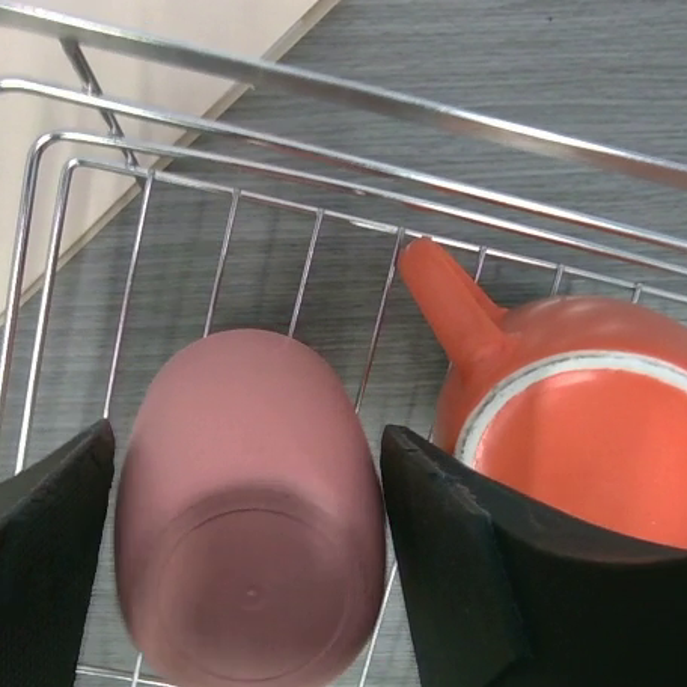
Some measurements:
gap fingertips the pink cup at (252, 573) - 47 mm
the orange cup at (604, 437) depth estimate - 117 mm
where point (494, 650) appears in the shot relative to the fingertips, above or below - Below
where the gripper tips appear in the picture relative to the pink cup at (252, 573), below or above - Above
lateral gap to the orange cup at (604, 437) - Right by 71 mm
